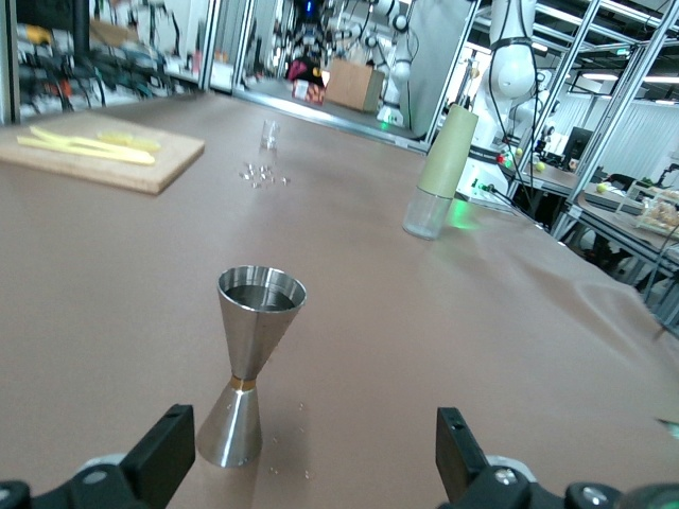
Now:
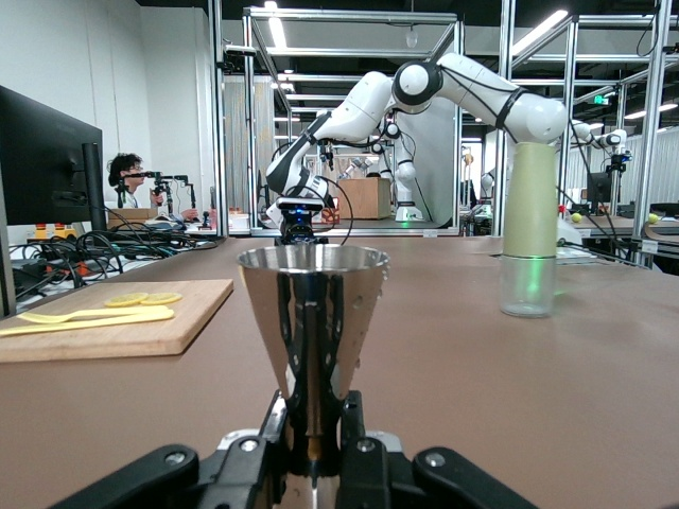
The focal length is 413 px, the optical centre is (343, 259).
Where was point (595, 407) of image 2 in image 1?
[409, 295]
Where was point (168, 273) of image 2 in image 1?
[148, 117]
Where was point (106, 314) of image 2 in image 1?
[100, 147]
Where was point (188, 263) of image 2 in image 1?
[167, 111]
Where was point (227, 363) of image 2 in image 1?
[190, 209]
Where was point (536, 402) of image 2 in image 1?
[377, 283]
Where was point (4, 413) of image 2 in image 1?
[39, 202]
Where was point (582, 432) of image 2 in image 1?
[391, 303]
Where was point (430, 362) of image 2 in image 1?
[329, 245]
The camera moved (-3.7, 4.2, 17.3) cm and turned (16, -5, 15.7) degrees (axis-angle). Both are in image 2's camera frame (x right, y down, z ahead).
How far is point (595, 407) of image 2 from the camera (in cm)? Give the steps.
Same point in image 1: (409, 295)
Lens distortion: small
Corrected for the turn = (409, 295) rotated by (-16, 5, -15.7) degrees = (476, 391)
Disparity in x = 476 − 595 = -119 px
Pixels from centre = 476 − 343 = 133 px
Depth = (focal length × move right − pixels from centre × move ahead) ÷ disparity = (413 × (-3.7) − 133 × 17.3) ÷ (-119) = (-1528.1 − 2300.9) ÷ (-119) = -3829 ÷ (-119) = 32.2 cm
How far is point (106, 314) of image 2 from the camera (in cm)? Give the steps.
Same point in image 1: (100, 147)
Lens distortion: small
Corrected for the turn = (100, 147) rotated by (-16, 5, -15.7) degrees = (144, 326)
Disparity in x = 144 − 106 = 38 px
Pixels from centre = 144 − 343 = -199 px
Depth = (focal length × move right − pixels from centre × move ahead) ÷ disparity = (413 × (-3.7) − (-199) × 17.3) ÷ 38 = (-1528.1 − (-3442.7)) ÷ 38 = 1914.6 ÷ 38 = 50.4 cm
